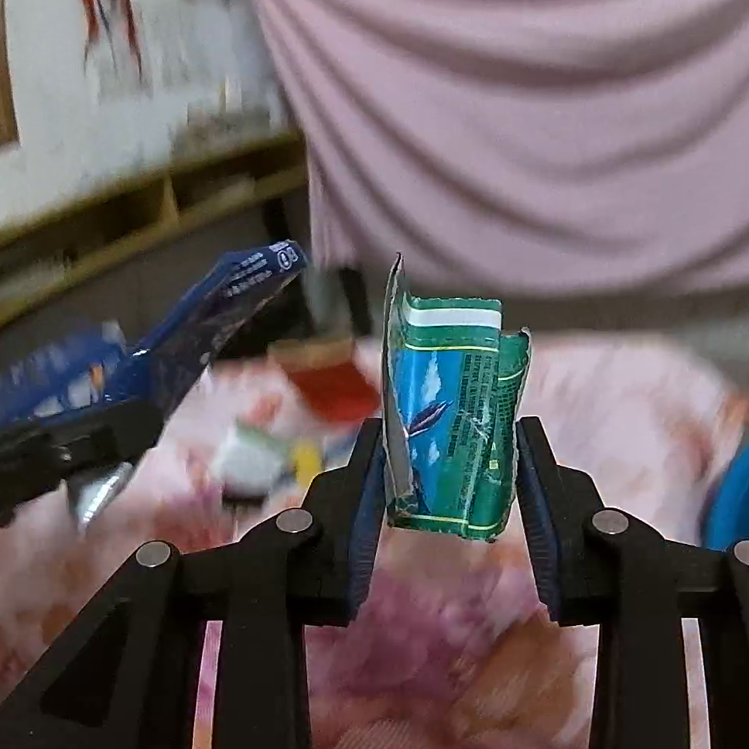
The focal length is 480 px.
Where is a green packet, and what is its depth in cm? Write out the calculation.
Pixel: (455, 377)
Edge pixels: (433, 531), (460, 298)
Span in pixels = √((460 - 433)² + (531 - 298)²) = 235 px
Physical span ≈ 5.6 cm
Distance = focal length · physical span / span in pixels = 480 · 5.6 / 235 = 11.4 cm
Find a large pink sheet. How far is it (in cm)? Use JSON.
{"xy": [717, 66], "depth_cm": 76.1}
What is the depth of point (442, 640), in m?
0.161
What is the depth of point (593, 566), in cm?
6.9
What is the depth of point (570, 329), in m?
1.260
